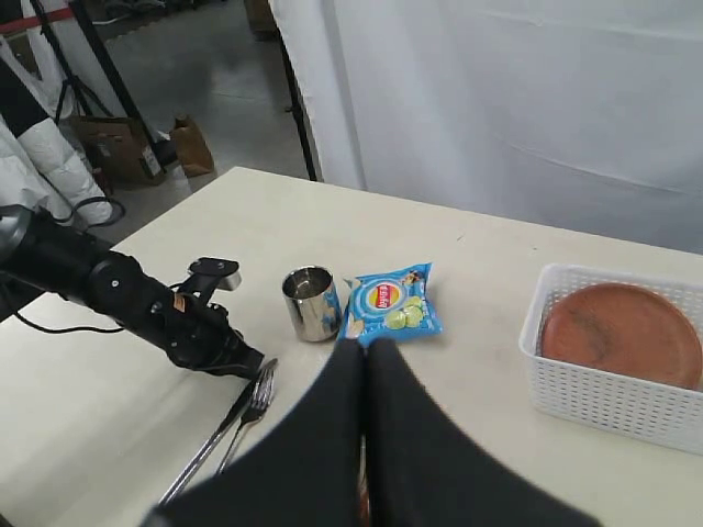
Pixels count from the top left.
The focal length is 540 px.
The object referred to as the cup near (x=313, y=304) is roughly 10.0 centimetres long.
Between the basket near (x=615, y=384) and the plate near (x=621, y=333), the one lying at greater depth is the plate.
The span of the cup near (x=313, y=304) from edge to edge is 6.5 centimetres.
Along the camera's viewing axis, the cup near (x=313, y=304) is 66.7 centimetres out.
